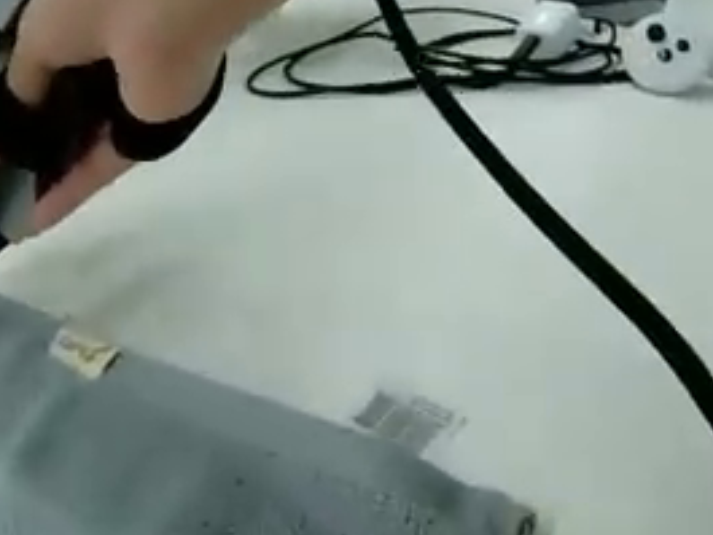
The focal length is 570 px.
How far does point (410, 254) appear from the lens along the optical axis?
0.734 ft

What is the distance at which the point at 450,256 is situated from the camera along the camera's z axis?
21.9 centimetres

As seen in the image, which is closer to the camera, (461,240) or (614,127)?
(461,240)

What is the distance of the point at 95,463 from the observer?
0.157 meters

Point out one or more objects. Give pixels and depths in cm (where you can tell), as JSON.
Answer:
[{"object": "white table", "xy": [493, 235], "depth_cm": 22.8}, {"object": "black cable", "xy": [682, 369]}]

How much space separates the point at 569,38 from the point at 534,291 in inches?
12.03

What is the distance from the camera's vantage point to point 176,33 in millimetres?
129

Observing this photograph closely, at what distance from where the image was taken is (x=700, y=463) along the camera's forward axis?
0.410 ft

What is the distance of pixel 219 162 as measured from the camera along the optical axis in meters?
0.325

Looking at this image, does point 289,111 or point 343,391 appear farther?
point 289,111

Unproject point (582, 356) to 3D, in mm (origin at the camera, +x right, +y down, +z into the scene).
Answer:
(70, 28, 166)

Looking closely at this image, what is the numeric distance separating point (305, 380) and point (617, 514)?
9.9 centimetres

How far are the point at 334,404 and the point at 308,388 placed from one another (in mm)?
12

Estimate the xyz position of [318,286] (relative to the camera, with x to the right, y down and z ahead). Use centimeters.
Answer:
(-1.4, 0.7, 21.4)

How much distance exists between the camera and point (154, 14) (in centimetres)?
12.5

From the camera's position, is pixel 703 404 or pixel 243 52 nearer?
pixel 703 404

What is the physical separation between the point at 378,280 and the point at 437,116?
16.6 cm

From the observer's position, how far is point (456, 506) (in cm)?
13.0
